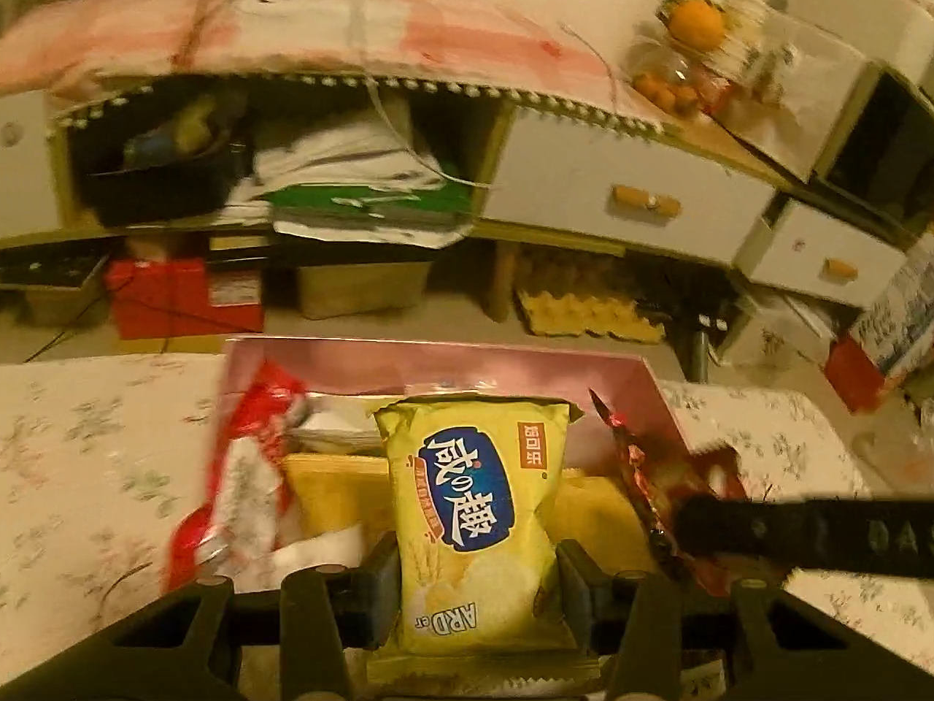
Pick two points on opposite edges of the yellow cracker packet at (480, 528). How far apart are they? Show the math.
Real size ≈ 6.8 cm
Opposite edges: (477, 395), (483, 651)
Size in pixels = √((483 − 477)² + (651 − 395)²) = 256 px
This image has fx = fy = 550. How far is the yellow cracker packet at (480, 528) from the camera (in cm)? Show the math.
Depth = focal length × real size / size in pixels = 550 × 6.8 / 256 = 14.6 cm
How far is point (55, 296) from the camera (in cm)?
58.6
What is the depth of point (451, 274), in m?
0.939
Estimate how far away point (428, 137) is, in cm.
70.2
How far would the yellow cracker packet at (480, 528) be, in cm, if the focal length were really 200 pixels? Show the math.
Depth = focal length × real size / size in pixels = 200 × 6.8 / 256 = 5.3 cm
